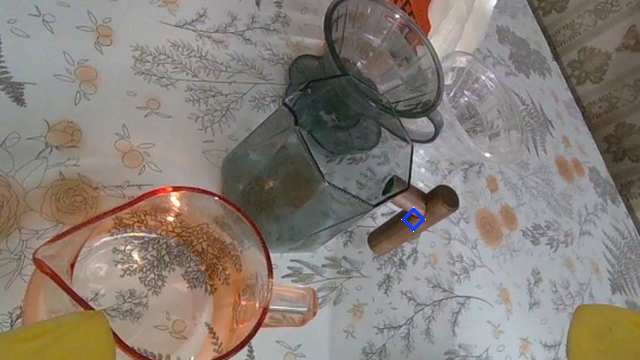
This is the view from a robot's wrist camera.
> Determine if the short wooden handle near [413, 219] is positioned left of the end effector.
No
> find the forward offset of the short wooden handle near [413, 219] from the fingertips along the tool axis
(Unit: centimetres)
18.6 cm
